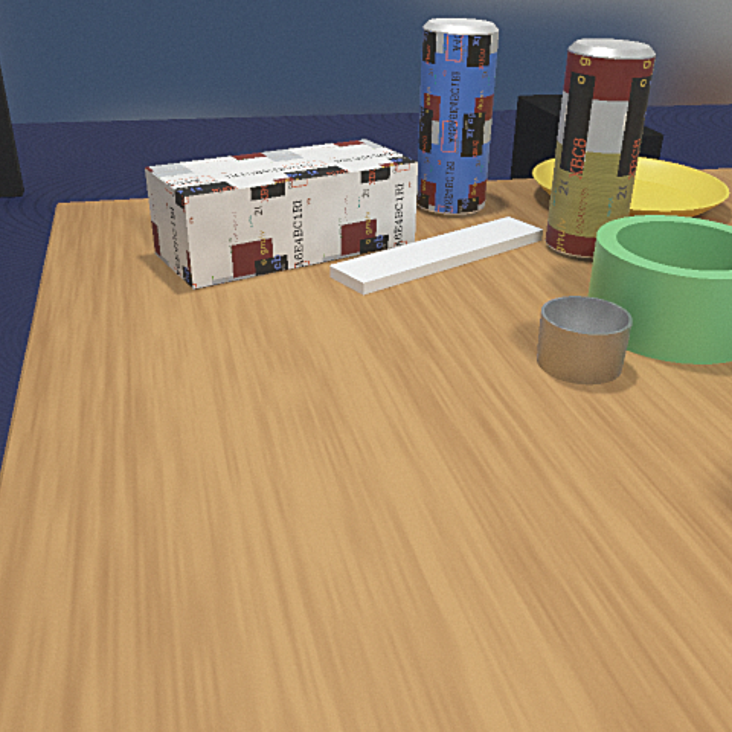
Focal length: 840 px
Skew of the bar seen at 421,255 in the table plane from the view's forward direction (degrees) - 52 degrees
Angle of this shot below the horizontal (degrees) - 29 degrees
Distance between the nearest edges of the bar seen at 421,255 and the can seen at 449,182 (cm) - 2.9 cm
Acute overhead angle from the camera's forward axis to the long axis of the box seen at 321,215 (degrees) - 58 degrees
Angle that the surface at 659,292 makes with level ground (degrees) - 90 degrees
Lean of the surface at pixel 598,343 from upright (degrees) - 1 degree
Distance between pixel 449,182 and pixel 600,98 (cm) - 13.9 cm
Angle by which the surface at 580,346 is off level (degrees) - 89 degrees
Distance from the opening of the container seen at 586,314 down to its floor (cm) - 2.1 cm
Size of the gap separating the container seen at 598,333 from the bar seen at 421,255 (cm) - 11.2 cm
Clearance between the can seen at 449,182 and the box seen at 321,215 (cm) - 4.2 cm
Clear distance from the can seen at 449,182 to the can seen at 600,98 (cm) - 6.6 cm
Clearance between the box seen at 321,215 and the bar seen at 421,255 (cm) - 1.3 cm
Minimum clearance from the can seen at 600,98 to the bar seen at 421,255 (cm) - 0.4 cm
